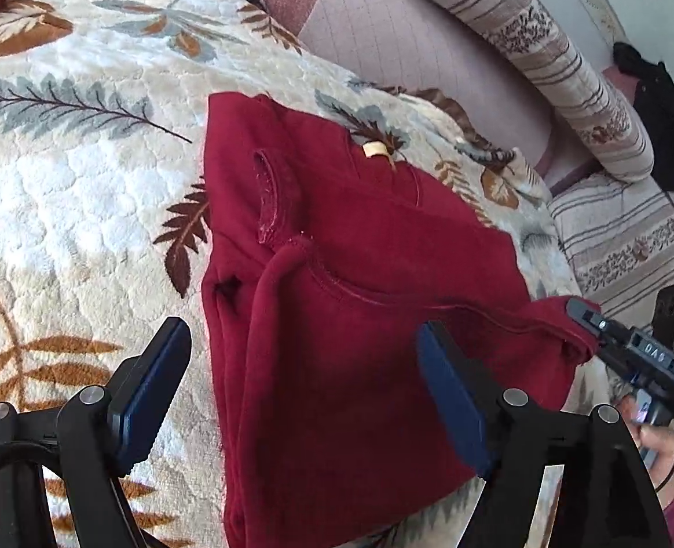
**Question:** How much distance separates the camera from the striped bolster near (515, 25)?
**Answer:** approx. 16 inches

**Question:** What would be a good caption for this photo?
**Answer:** Robotic grippers handle a folded dark red garment on a leaf-patterned blanket.

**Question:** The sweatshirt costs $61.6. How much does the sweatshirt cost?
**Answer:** $61.6

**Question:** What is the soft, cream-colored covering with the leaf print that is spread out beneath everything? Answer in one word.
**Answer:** Blanket

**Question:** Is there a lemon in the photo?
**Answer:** No, there is no lemon in the photo.

